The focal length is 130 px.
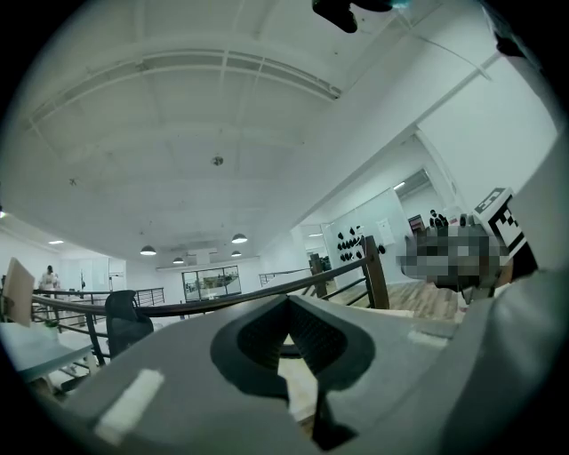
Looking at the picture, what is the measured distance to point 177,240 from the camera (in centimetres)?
444.3

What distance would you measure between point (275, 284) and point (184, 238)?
4427 millimetres

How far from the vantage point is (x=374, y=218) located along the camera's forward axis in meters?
3.32

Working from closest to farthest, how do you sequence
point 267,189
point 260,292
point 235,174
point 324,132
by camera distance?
point 260,292 < point 324,132 < point 235,174 < point 267,189

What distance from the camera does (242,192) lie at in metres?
3.68

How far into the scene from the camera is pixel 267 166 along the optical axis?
3.13 metres

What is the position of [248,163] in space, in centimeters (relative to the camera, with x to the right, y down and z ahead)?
(-88.8, -154.0, 290.1)

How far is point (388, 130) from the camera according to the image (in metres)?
1.16

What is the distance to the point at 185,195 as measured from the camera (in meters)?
2.98

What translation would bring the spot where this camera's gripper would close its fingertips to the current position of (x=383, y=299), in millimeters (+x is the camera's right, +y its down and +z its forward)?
(1298, 897, 1334)

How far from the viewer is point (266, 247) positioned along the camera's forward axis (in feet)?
18.84

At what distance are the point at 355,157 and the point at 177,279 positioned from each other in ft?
25.01

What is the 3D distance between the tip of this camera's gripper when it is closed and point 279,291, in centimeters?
97.2

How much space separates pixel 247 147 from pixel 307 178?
1416 mm

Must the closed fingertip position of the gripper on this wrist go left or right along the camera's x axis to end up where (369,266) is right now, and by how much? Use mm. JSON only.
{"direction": "right", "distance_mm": 1072}

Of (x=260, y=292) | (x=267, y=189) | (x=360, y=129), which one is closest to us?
(x=260, y=292)

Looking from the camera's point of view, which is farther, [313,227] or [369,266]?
[313,227]

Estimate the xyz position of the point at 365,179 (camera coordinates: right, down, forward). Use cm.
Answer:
(219.2, -136.7, 326.0)

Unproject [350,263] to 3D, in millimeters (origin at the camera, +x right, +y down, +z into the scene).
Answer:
(730, 388, 1410)

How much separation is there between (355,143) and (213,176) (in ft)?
9.85

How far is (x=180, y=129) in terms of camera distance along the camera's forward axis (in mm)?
1635

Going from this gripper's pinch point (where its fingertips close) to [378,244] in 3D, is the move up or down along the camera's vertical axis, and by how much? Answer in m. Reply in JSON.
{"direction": "down", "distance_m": 0.373}

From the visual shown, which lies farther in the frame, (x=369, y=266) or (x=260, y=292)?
(x=369, y=266)

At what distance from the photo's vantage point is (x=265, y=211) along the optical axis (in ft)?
15.58

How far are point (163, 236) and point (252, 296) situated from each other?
17.615 feet

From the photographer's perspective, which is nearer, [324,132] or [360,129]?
[360,129]

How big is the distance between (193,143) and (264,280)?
18.982ft
